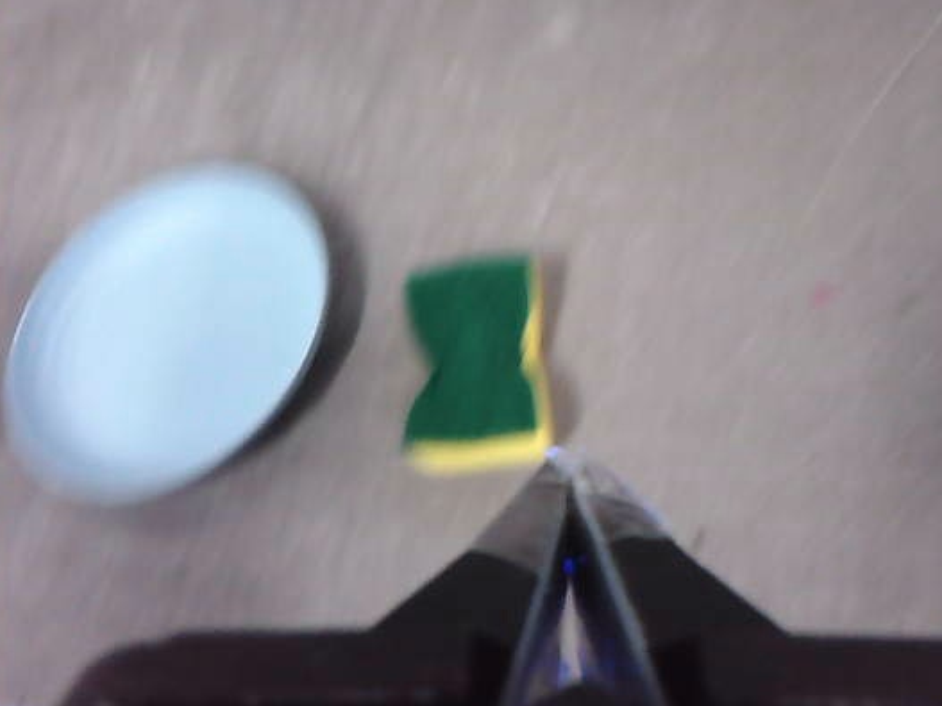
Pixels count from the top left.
The plate at pixel (167, 324) sideways from the fingers: how far? Measure in mm.
Answer: 234 mm left
Estimate how far the sponge at pixel (476, 360) sits to the left or right of the gripper tips. Measure in mm.
Answer: 44 mm left
I need the approach-axis distance from the fingertips to the sponge at pixel (476, 360). Measure in mm.
Answer: 230 mm
From the tips of the fingers, how far forward along the approach axis is the plate at pixel (167, 324)? Measure in mm.
Answer: 323 mm
